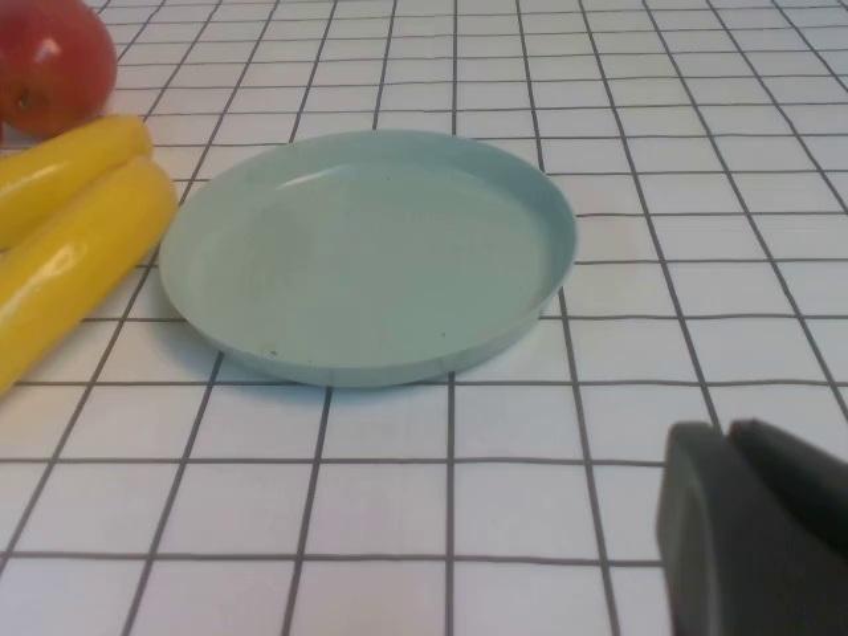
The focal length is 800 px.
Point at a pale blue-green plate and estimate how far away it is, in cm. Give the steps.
Position in the image: (384, 257)
Endpoints: (160, 259), (573, 259)
Span in the image = 573 - 160 = 413 px
Physical span ~ 18.8 cm
Depth = focal length * physical span / span in the image = 800 * 18.8 / 413 = 36.4 cm
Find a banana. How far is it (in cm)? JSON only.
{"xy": [74, 257], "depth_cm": 33.2}
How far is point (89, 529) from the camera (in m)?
0.284
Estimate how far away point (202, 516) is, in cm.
28.6
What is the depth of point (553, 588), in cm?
25.9
